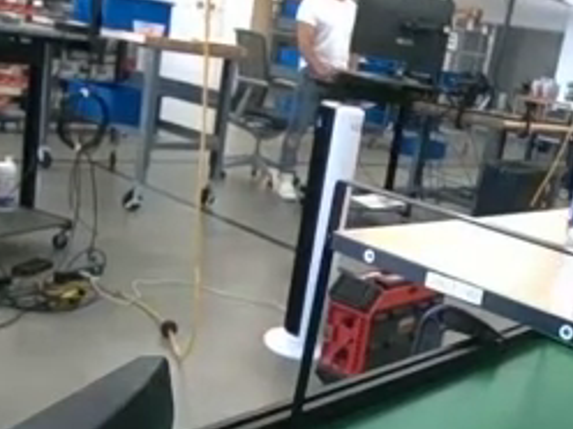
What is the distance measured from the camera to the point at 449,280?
418 mm

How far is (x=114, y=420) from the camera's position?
8.4cm

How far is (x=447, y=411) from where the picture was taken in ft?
1.867

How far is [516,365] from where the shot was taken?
0.684 m

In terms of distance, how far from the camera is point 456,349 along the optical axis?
657 millimetres

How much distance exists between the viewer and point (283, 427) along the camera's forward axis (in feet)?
1.609
